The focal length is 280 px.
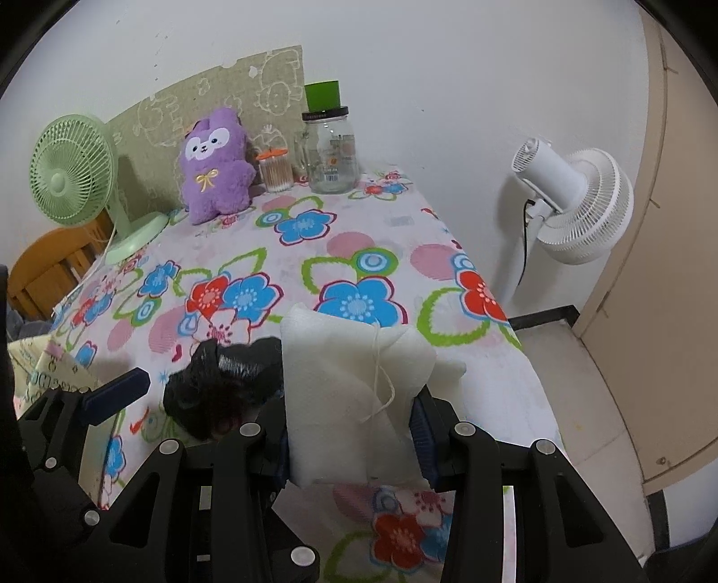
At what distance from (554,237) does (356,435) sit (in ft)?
1.927

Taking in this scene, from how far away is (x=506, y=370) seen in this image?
18.0 centimetres

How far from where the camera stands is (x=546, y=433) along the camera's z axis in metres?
0.141

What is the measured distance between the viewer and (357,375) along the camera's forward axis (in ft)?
0.313

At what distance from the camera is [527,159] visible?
15.85 inches

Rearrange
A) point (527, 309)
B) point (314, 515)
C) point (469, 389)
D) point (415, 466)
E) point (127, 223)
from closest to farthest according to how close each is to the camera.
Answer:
1. point (415, 466)
2. point (314, 515)
3. point (469, 389)
4. point (127, 223)
5. point (527, 309)

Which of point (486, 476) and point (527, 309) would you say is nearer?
point (486, 476)

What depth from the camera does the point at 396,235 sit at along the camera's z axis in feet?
1.036

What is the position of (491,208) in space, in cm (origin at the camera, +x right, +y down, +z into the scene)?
(34.9, -25.6, 62.4)

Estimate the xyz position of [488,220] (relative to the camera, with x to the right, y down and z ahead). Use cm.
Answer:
(34.9, -23.0, 64.9)

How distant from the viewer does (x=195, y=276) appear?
0.300 metres

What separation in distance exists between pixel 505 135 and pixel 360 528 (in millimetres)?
727

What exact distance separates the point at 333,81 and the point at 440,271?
318 millimetres

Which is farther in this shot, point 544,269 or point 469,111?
point 544,269

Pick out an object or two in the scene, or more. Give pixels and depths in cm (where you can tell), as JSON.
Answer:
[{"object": "table", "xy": [498, 381], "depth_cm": 17.5}, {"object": "loose thread", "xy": [392, 389]}]

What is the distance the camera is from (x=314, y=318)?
104 millimetres

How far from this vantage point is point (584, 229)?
37.5cm

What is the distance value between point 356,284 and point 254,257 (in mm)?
139
